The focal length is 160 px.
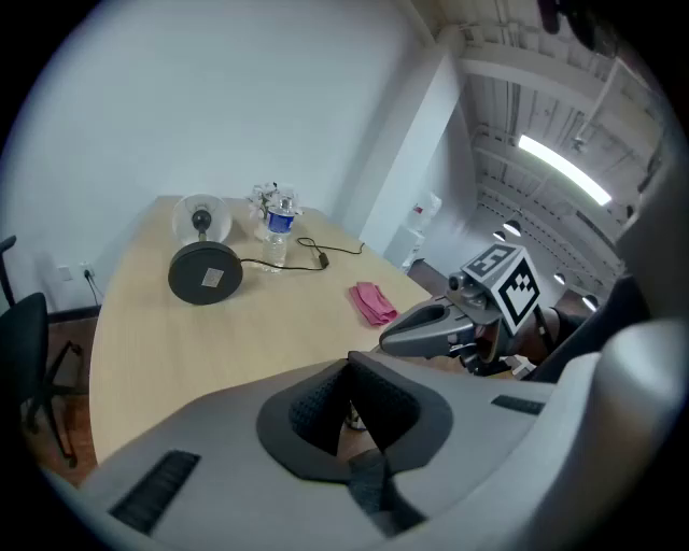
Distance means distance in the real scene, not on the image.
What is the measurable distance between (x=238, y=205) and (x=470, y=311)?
979 mm

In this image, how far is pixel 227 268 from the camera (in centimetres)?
24.1

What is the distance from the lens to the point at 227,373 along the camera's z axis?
186 mm

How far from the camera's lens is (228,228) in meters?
0.39

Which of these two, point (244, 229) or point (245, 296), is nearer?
point (245, 296)

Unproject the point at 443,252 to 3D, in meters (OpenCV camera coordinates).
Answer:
(2.869, -0.631, 4.336)

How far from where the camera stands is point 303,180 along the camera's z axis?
38.99 inches

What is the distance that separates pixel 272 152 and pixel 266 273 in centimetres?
80.4

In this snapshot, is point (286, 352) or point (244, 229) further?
point (244, 229)

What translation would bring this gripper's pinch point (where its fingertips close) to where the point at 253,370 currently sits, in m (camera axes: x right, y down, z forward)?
(-0.150, 0.097, 0.099)

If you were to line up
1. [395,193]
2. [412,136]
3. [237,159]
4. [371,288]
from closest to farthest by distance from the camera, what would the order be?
[371,288] < [237,159] < [412,136] < [395,193]

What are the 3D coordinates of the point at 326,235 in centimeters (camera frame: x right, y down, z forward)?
(-9.6, -19.8, 81.1)

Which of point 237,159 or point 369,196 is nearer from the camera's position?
point 237,159

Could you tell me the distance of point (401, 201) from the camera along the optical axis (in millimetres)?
1451

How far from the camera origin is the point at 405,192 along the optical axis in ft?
4.55

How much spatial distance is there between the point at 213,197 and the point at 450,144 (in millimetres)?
3065

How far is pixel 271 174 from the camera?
835 millimetres

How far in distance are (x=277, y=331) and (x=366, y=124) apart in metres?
1.44

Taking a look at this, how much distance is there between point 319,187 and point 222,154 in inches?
26.52

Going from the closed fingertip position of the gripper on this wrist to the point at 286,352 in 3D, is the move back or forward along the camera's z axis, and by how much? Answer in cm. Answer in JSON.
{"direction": "forward", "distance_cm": 15.0}

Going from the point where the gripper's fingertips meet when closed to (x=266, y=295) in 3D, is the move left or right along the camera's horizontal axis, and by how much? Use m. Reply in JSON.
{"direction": "left", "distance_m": 0.189}

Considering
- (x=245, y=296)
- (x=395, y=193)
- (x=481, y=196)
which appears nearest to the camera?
(x=245, y=296)

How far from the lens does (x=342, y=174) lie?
115.5cm

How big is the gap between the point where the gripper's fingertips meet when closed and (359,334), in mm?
265

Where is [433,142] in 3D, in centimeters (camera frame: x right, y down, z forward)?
(81.3, -122.0, 114.8)

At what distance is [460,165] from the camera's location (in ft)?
7.66

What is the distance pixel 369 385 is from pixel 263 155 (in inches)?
42.60
